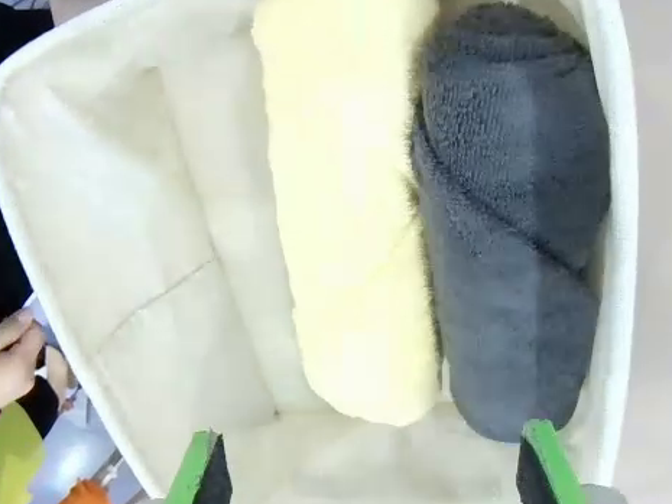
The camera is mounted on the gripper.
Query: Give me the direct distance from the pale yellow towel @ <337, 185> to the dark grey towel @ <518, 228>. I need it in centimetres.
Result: Approximately 7.5 cm.
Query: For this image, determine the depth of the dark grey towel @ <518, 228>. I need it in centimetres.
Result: Approximately 18.9 cm.
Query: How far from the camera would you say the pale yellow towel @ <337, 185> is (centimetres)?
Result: Approximately 21.7 cm.
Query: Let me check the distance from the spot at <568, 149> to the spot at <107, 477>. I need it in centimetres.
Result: Approximately 182.6 cm.
